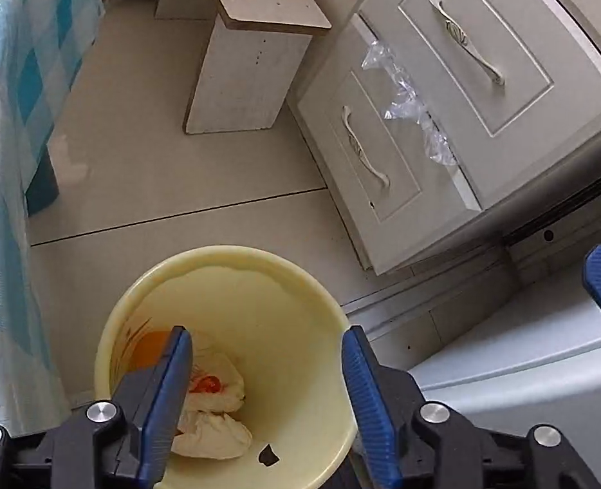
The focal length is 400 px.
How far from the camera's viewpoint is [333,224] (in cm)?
71.8

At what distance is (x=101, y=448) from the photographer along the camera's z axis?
0.065 metres

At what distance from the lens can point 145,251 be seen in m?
0.554

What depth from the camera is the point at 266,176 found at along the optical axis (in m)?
0.697

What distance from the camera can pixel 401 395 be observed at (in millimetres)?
89

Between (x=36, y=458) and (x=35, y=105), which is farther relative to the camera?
(x=35, y=105)

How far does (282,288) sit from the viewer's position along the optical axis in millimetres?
355

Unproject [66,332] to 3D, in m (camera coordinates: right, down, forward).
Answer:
(-0.313, 0.121, 0.459)

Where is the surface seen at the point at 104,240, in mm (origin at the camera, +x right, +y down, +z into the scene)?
(-285, -5, 530)

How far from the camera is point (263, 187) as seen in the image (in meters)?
0.684

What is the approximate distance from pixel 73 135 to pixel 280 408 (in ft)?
1.734

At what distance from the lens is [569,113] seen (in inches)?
11.95

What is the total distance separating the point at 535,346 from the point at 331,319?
23.3 cm

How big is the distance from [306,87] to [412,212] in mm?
293

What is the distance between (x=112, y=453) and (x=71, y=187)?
579 mm

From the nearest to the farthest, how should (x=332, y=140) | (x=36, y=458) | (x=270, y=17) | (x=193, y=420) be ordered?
1. (x=36, y=458)
2. (x=193, y=420)
3. (x=270, y=17)
4. (x=332, y=140)

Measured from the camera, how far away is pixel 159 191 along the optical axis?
0.599 metres

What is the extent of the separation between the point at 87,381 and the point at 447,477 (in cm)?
51.6

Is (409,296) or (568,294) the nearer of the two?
(568,294)

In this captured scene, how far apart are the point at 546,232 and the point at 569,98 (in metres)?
0.630

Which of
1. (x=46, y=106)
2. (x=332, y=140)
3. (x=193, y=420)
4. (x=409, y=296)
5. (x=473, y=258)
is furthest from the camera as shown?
(x=473, y=258)

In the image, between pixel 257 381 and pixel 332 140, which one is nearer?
pixel 257 381

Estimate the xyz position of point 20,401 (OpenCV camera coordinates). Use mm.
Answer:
(-86, 50, 94)
